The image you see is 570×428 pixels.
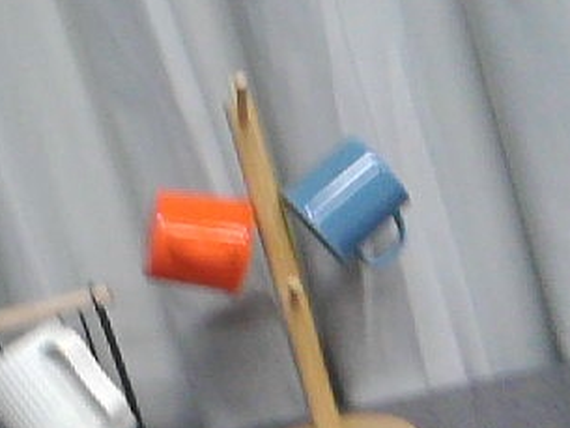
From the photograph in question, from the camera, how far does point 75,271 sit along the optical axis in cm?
81.3

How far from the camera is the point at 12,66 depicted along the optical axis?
777 millimetres

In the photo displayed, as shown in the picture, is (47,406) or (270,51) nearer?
(47,406)

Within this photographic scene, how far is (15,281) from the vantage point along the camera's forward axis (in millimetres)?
810

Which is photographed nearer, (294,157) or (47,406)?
(47,406)

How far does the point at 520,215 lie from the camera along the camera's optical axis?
78.7 cm

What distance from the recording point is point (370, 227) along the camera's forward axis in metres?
0.676

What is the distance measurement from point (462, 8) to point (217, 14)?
0.649ft

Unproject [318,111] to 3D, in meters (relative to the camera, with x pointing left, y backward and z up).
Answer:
(-0.027, -0.765, 0.084)

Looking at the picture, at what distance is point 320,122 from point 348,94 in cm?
3.2

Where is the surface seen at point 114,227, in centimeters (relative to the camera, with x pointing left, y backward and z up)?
(15.0, -80.4, -1.1)

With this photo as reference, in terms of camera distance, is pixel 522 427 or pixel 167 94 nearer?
pixel 522 427

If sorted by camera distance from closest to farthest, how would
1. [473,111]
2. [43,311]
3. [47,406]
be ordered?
[47,406], [43,311], [473,111]

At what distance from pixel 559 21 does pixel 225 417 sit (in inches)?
17.10

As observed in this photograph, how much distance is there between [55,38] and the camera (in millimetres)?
769

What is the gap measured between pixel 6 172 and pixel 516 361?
0.473m

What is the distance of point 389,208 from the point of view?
26.62 inches

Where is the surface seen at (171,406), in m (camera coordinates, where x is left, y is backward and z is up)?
(0.106, -0.842, -0.179)

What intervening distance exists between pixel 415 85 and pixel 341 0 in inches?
3.67

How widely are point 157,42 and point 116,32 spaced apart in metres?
0.039

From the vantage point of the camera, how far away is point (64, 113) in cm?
77.9

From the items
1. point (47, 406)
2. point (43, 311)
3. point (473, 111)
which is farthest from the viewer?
point (473, 111)

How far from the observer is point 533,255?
787mm
